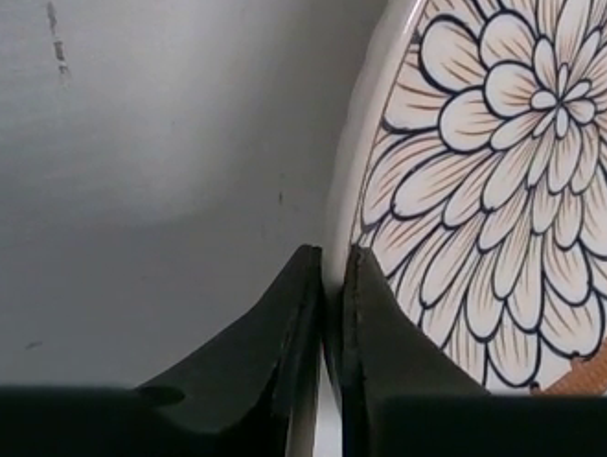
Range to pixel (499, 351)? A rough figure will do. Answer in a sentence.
Its depth is about 9 in.
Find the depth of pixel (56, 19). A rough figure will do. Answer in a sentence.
Its depth is about 5 in.
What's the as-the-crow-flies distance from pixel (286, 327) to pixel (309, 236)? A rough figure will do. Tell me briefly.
About 3 in.
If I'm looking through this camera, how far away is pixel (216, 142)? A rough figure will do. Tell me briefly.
Around 6 in.
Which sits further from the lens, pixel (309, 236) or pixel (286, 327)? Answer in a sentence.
Pixel (309, 236) is further away.
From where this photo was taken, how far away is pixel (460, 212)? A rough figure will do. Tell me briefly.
Depth: 8 in.
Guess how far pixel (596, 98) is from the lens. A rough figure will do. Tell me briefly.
Estimated at 8 in.
